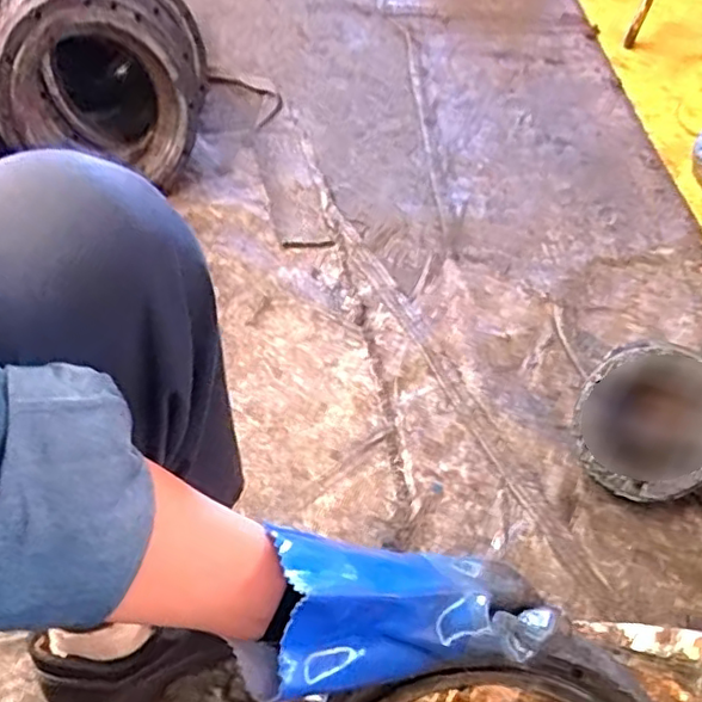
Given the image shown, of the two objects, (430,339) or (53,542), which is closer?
(53,542)

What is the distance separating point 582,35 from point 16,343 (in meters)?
1.37

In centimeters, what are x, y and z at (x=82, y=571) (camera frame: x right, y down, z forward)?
(-11.4, 9.6, 30.3)

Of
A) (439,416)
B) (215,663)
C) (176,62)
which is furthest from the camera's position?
(176,62)

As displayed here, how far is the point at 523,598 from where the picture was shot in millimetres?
417

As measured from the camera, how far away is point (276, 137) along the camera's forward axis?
1.22 metres

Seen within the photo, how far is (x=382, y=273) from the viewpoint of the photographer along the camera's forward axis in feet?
3.25

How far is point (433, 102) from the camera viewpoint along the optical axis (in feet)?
4.35

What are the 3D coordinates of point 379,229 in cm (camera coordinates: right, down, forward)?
(4.5, -16.5, 105.3)

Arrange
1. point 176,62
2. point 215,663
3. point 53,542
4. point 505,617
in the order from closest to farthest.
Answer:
point 53,542, point 505,617, point 215,663, point 176,62

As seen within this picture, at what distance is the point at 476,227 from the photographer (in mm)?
1049

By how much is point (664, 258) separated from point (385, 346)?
0.41 meters

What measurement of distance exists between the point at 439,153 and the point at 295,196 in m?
0.25

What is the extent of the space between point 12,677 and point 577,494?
0.58 meters

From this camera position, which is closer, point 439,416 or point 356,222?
point 439,416

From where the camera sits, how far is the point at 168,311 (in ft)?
1.12

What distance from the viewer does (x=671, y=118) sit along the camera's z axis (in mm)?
1180

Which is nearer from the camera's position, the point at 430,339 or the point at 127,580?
the point at 127,580

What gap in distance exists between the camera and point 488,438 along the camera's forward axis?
0.79m

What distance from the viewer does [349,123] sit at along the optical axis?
49.48 inches

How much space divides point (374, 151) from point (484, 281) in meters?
0.35

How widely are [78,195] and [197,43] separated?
2.934ft

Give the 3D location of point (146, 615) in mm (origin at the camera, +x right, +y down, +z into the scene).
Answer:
(-98, 129, 334)
